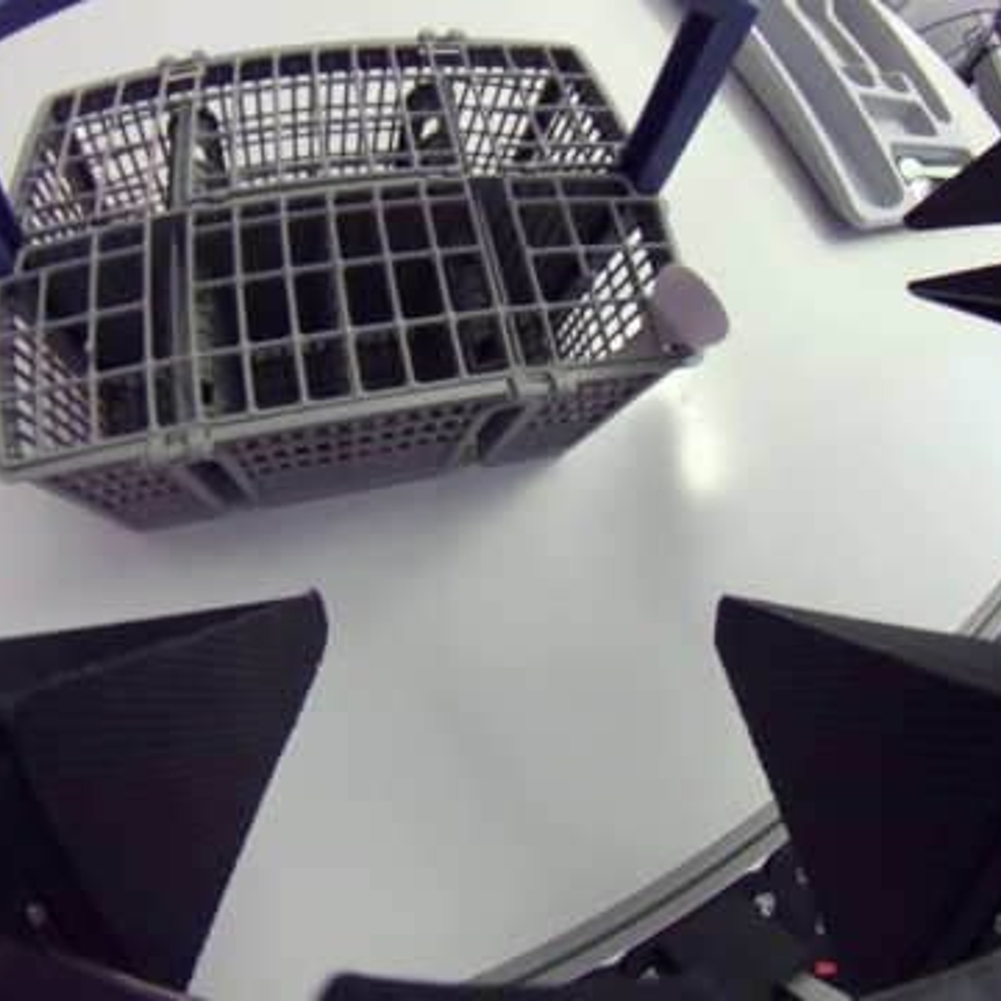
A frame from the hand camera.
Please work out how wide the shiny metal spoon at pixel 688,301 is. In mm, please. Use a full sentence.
The real width of the shiny metal spoon at pixel 688,301 is roughly 26 millimeters.
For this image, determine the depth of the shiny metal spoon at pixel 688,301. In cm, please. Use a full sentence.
The estimated depth of the shiny metal spoon at pixel 688,301 from the camera is 17.2 centimeters.
